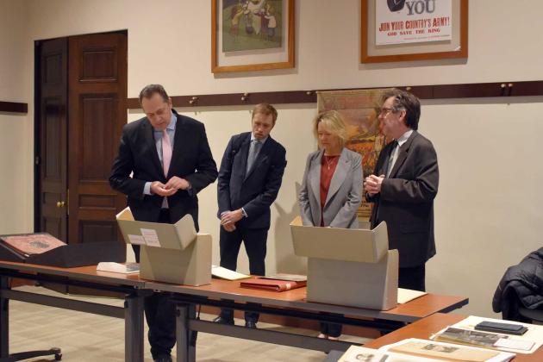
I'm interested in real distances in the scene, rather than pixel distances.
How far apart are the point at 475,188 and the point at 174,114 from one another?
6.63ft

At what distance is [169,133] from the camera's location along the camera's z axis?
163 inches

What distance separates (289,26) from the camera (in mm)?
5316

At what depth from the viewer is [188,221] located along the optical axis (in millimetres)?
3051

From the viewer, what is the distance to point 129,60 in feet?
20.6

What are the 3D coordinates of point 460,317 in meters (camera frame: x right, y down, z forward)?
(0.67, 0.49, 2.50)

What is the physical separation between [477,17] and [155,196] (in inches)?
93.3

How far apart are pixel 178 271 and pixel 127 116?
11.1 feet

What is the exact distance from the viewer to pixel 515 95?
4469mm

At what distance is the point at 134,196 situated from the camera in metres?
4.04

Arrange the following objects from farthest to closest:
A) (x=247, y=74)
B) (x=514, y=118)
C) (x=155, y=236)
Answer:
(x=247, y=74), (x=514, y=118), (x=155, y=236)

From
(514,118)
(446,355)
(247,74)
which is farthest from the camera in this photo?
(247,74)

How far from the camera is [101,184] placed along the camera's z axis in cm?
652

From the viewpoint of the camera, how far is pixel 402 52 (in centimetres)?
485

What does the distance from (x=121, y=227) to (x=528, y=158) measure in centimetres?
264

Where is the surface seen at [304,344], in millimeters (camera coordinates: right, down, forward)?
(136, 671, 2889)

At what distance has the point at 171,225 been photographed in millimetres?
3012

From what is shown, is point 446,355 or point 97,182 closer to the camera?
point 446,355

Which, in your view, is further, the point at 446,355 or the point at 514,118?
the point at 514,118

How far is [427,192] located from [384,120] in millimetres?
458

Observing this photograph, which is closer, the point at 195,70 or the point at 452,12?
the point at 452,12

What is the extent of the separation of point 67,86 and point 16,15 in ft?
3.12

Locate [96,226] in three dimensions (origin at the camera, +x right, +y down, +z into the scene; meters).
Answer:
(-1.63, 0.42, 6.56)
